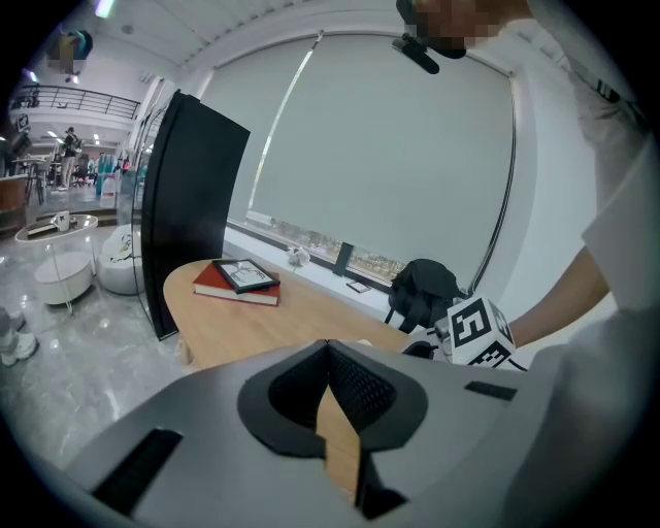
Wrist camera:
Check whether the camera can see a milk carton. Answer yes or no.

no

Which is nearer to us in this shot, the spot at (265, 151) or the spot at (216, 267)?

The spot at (216, 267) sits closer.

